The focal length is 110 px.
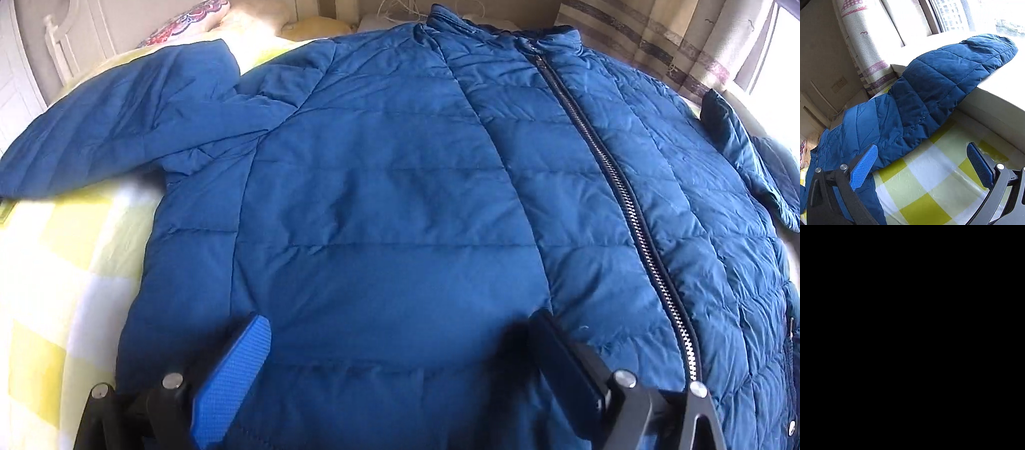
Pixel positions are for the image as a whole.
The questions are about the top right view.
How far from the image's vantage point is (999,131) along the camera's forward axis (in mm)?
119

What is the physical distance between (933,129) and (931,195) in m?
0.10

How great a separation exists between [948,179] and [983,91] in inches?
5.04

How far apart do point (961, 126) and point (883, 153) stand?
0.444 ft

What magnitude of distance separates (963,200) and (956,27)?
75.0 centimetres

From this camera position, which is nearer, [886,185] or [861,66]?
[886,185]

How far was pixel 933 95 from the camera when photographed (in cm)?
14.4

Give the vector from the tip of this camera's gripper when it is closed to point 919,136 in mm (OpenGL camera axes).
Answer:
(-4, 6, -15)

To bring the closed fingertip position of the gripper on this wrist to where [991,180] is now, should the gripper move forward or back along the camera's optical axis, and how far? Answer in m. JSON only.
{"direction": "back", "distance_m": 0.079}

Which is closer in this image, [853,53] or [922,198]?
[922,198]

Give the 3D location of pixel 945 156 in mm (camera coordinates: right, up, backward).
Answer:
(49, -67, -148)

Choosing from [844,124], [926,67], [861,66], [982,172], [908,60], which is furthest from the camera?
[861,66]

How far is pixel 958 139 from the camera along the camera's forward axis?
0.16 metres

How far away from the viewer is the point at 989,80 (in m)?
0.11

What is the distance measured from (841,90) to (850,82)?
0.405ft

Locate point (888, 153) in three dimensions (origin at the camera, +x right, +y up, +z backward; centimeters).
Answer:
(-3.7, -6.0, -14.7)

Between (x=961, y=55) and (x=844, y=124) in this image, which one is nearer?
(x=961, y=55)

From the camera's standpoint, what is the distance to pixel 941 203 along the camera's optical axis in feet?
0.33

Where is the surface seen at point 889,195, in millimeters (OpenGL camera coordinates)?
(-42, -137, -135)

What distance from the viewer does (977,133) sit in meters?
0.15

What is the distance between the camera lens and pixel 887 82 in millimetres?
394

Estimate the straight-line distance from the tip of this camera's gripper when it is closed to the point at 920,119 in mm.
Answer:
36

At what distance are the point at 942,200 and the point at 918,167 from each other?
66 millimetres

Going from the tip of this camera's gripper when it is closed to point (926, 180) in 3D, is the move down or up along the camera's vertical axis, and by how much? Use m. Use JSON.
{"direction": "down", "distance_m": 0.062}

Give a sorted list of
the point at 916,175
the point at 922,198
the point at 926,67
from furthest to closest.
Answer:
the point at 926,67 > the point at 916,175 > the point at 922,198

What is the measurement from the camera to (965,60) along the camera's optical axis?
0.14m

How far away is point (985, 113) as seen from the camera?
130 mm
